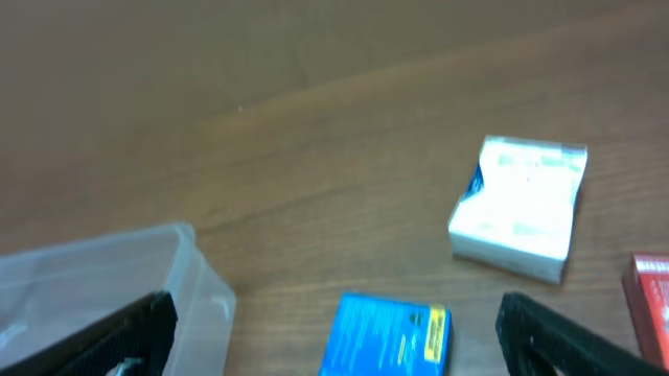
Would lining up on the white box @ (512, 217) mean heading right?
Yes

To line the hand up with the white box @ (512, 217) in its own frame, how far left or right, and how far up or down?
Aligning the claw with the white box @ (512, 217) in the gripper's frame takes 136 mm right and 56 mm down.

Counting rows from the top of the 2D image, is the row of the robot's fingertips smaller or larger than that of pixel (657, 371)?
The row number is smaller for the robot's fingertips.

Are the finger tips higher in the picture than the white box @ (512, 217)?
No.

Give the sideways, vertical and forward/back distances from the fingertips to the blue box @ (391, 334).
It's 41 mm right, 117 mm down and 97 mm forward.

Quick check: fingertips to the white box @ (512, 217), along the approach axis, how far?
I'd say 151 mm.

